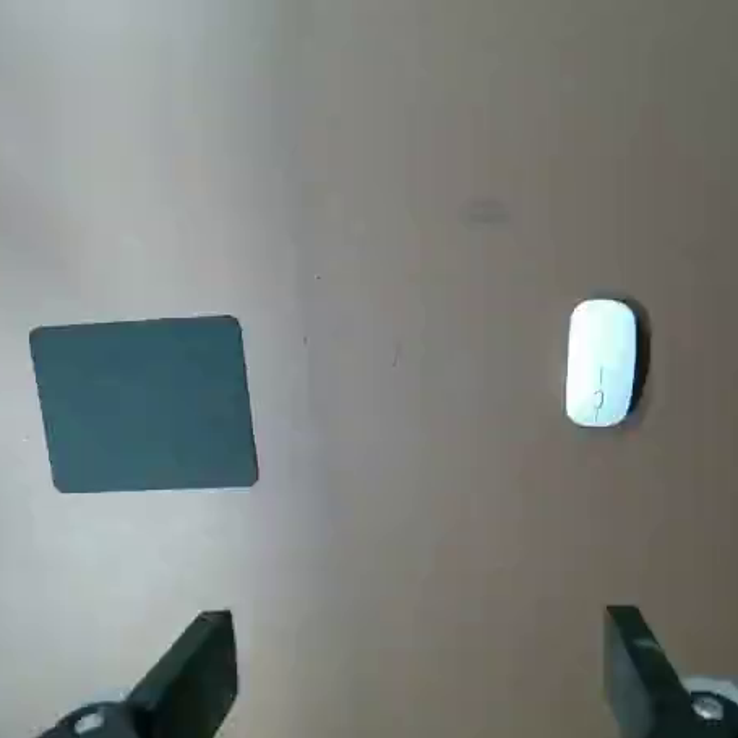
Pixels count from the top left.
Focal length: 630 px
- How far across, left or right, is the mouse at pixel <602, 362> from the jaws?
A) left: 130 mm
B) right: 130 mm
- B)
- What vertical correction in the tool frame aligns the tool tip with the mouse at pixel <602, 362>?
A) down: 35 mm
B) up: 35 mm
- B)
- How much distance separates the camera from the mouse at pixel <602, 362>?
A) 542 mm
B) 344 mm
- A)
